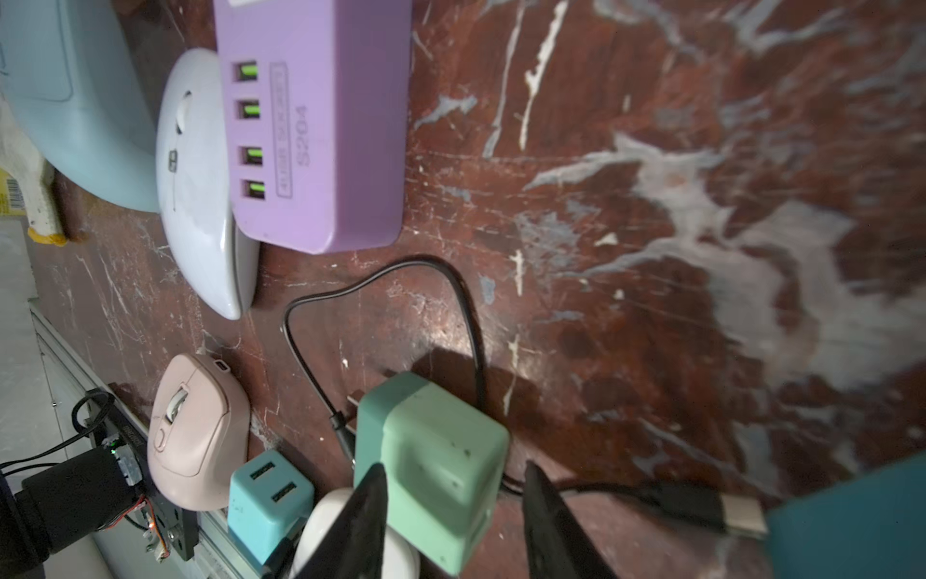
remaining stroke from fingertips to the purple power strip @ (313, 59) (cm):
3.4
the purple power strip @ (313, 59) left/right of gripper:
left
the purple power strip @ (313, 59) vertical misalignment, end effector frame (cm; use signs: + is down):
-10.0
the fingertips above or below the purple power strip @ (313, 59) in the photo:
below
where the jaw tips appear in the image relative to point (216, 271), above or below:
below
